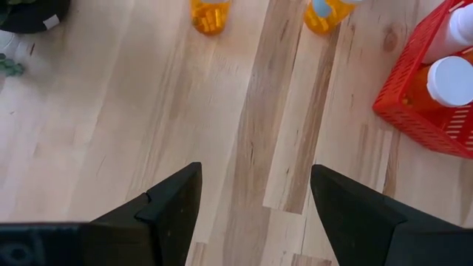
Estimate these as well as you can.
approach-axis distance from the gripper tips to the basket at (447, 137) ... 11 centimeters
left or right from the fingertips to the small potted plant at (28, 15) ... Left
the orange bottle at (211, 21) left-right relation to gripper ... Left
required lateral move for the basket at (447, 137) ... Right
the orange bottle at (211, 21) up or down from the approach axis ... Up
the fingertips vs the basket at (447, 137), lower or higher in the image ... Lower
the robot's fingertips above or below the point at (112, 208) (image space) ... Above
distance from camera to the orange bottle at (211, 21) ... 24 centimeters
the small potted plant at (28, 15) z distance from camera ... 19 centimeters
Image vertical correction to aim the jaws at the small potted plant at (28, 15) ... Up
